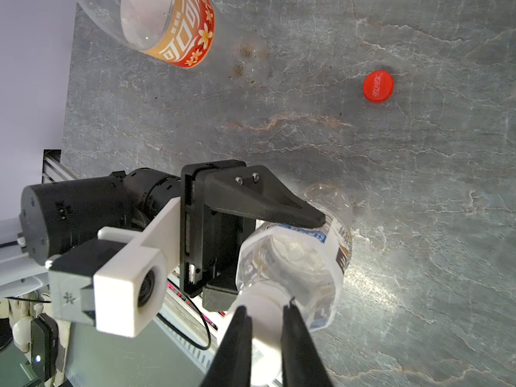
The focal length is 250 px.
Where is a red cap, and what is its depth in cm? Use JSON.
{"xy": [379, 81], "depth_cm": 25.2}
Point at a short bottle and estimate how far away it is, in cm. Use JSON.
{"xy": [147, 7], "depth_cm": 17.2}
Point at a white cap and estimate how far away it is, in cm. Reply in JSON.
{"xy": [263, 298], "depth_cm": 10.2}
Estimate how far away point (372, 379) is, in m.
0.293
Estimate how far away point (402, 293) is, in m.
0.269
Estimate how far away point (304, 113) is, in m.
0.302
